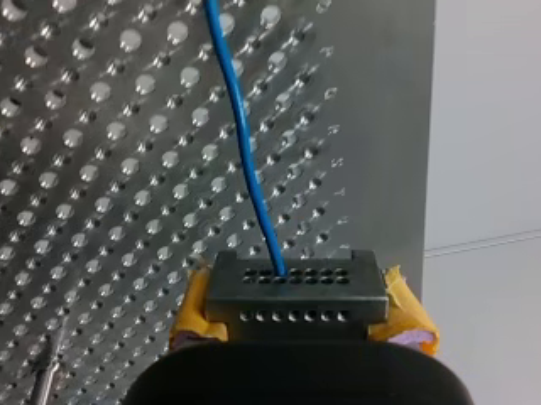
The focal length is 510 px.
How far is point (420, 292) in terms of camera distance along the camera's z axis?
1.089ft

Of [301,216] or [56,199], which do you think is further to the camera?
[301,216]

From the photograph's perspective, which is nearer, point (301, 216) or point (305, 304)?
point (305, 304)

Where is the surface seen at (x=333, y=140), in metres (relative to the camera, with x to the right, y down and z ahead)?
(0.032, -0.031, 0.257)

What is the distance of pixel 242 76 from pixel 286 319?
13.9 centimetres

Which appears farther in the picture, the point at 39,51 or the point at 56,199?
the point at 56,199

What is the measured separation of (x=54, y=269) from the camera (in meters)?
0.289

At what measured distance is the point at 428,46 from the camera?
0.767 ft

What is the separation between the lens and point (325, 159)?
26.3 centimetres

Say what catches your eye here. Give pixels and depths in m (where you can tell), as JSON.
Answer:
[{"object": "perforated table", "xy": [53, 169], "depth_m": 0.251}, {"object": "blue cable", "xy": [242, 144]}]

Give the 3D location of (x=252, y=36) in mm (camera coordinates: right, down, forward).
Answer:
(-8, -72, 222)

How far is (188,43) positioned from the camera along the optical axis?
222mm

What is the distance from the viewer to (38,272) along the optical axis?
0.946 feet

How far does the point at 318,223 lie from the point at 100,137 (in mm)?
124

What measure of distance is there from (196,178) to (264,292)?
14.5cm

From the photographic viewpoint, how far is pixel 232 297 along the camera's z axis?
0.124 meters

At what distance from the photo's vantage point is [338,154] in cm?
26.2

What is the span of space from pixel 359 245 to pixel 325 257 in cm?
2.1
